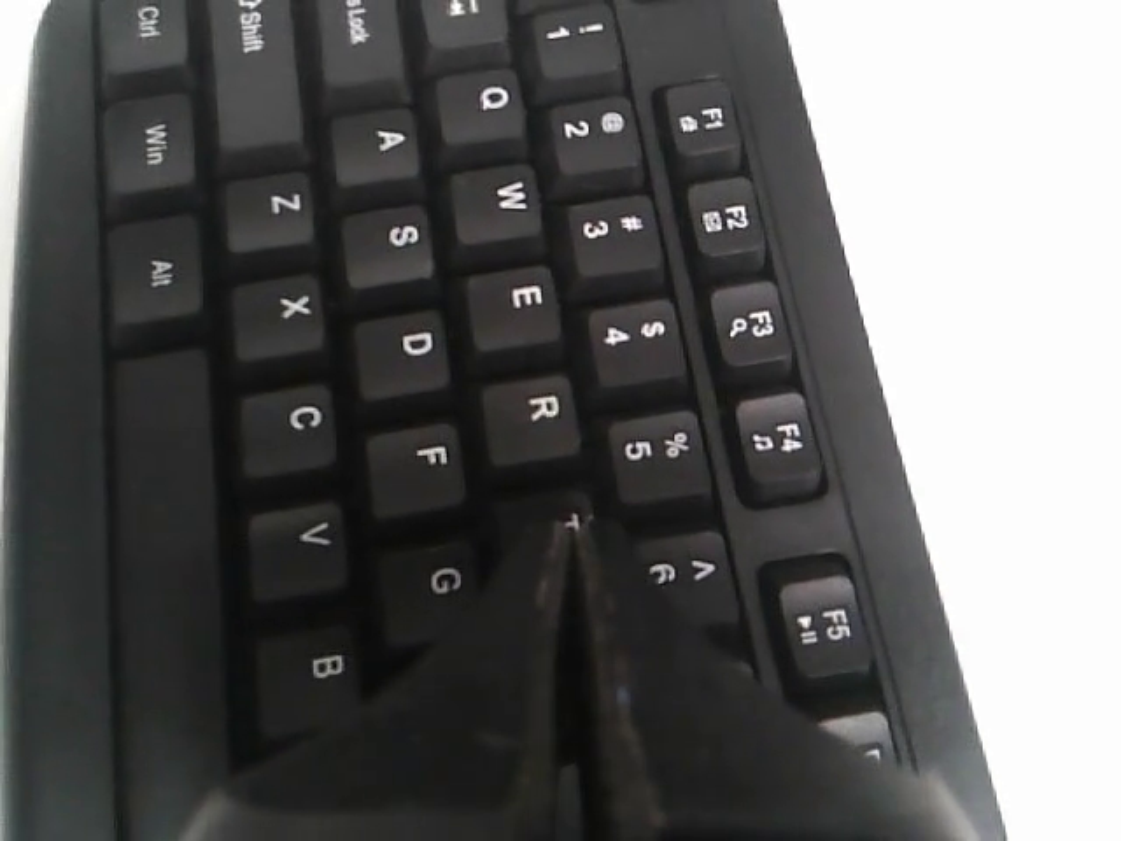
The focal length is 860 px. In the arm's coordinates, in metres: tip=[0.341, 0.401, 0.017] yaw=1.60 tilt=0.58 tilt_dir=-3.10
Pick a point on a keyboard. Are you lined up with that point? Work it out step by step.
Keyboard: at (394, 281)
Spot straight below the gripper: (568, 625)
Offset right in the image ≈ -0.030 m
Offset up in the image ≈ 0.054 m
Image right, in the arm's axes = (cos(yaw), sin(yaw)) = (cos(1.60), sin(1.60)) = (-0.029, 1.000)
Image up, in the arm's axes = (-sin(yaw), cos(yaw)) = (-1.000, -0.029)
Move = offset right * image right + offset up * image up = -0.030 * (-0.029, 1.000) + 0.054 * (-1.000, -0.029) = (-0.053, -0.032) m
Target = tip + move = (0.341, 0.401) + (-0.053, -0.032) = (0.288, 0.369) m
Distance to move = sqrt((-0.053)^2 + (-0.032)^2) = 0.062 m
Lined up (within 0.02 m)? 0.062 >= 0.02, so no
